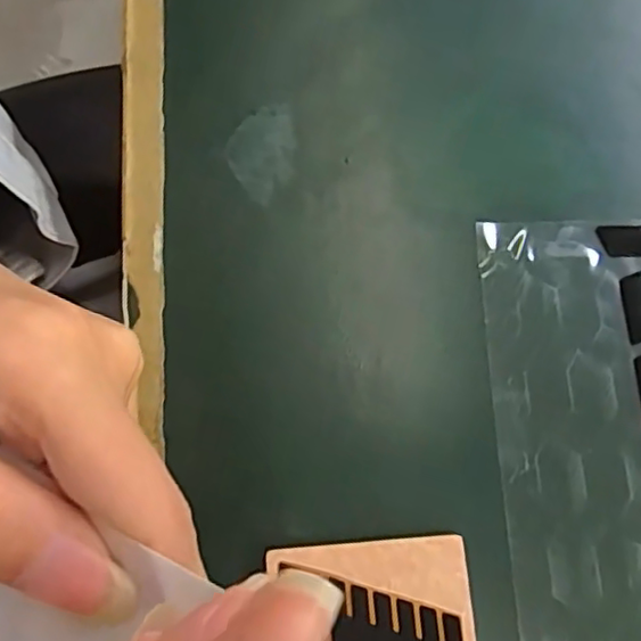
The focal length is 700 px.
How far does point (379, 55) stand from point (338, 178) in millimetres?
117

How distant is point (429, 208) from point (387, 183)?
46 mm

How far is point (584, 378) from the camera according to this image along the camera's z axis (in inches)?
8.61

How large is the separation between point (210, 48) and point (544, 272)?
20.20 inches

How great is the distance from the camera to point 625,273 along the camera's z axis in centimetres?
22.8

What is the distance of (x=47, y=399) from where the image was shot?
132mm

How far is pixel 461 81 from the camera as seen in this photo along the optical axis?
60.9 centimetres

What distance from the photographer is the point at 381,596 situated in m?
0.197

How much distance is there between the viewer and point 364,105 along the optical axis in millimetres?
639

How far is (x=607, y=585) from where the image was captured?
20.4cm

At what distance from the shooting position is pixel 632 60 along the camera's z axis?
54.1cm

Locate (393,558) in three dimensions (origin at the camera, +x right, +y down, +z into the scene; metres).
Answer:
(0.020, 0.064, 0.199)

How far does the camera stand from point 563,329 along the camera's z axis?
0.733 feet

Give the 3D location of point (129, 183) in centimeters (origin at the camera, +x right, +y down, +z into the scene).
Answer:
(-6.4, -4.7, 23.3)

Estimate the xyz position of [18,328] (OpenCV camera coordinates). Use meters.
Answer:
(-0.057, 0.001, 0.133)

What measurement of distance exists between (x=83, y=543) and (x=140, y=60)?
0.178 meters

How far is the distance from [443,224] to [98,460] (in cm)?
54.1
